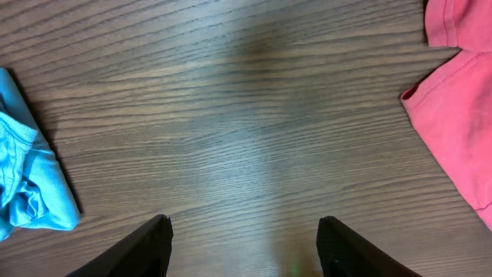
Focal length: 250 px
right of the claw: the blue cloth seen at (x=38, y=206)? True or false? False
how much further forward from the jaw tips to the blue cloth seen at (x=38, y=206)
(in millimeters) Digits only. 143
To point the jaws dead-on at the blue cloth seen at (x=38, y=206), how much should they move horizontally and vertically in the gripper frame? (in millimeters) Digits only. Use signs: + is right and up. -227, -111
